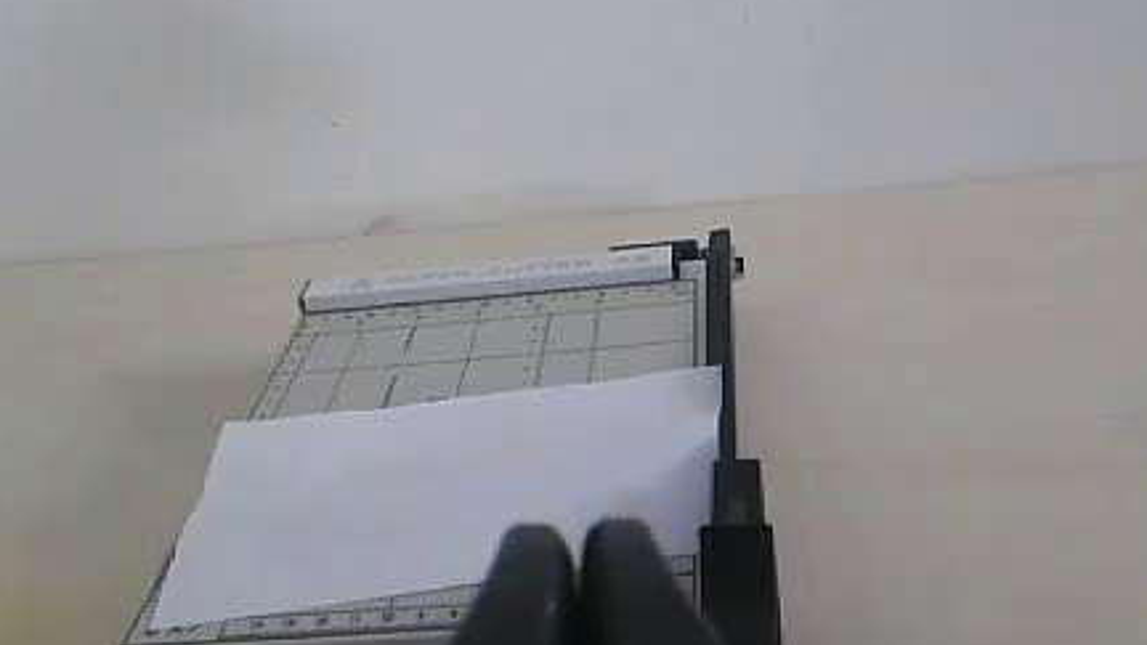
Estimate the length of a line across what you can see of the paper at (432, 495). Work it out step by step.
Physical size ≈ 17.7 cm
Endpoints: (188, 527), (712, 459)
Apparent size = √((712 - 188)² + (527 - 459)²) = 528 px
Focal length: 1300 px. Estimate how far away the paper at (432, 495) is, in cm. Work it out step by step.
Distance = focal length · physical size / apparent size = 1300 · 17.7 / 528 = 43.6 cm
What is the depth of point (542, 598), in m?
0.10
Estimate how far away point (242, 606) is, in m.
0.40
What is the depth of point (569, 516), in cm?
41.4
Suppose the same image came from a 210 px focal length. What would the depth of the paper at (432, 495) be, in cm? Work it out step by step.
Distance = focal length · physical size / apparent size = 210 · 17.7 / 528 = 7.0 cm
